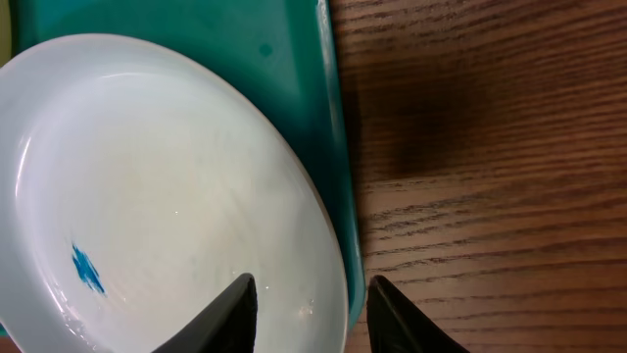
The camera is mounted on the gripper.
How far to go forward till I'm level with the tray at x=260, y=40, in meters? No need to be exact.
around 0.05 meters
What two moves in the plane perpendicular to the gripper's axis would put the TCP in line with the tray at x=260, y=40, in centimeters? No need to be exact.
left by 2 centimeters, up by 7 centimeters
